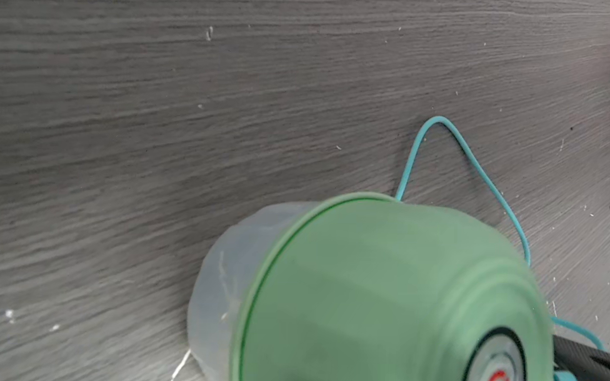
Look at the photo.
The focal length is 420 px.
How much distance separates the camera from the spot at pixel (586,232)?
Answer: 0.374 m, roughly.
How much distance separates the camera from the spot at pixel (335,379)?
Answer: 0.084 m, roughly.
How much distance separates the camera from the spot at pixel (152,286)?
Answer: 0.163 m, roughly.
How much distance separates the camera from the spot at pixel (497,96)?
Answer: 0.289 m, roughly.
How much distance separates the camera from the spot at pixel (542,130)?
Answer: 0.326 m, roughly.
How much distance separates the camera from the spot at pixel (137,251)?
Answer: 0.161 m, roughly.
